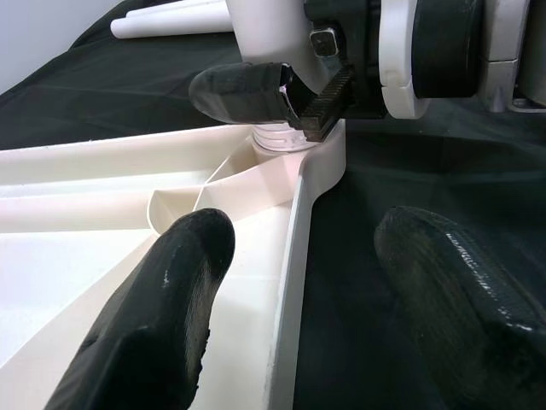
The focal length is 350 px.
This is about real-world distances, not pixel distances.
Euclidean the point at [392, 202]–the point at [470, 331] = 0.147m.
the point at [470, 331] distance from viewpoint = 0.060m.
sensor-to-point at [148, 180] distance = 0.253m.
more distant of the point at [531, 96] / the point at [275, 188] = The point at [275, 188].
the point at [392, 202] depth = 0.201m.
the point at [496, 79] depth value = 0.128m.
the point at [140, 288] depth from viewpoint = 0.062m.
